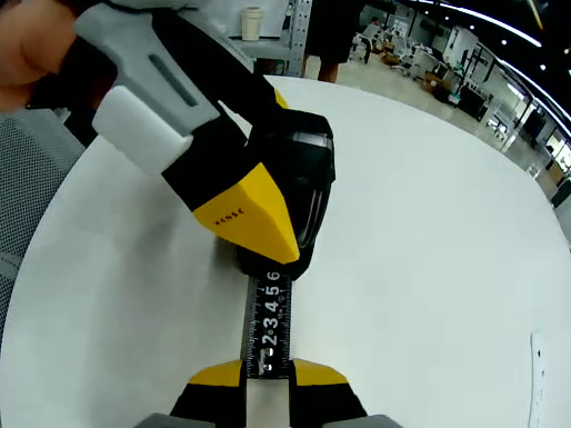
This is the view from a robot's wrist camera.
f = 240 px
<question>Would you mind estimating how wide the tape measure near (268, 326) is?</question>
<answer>2.4 centimetres wide.</answer>
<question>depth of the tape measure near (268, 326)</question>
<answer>Approximately 12.4 centimetres.</answer>
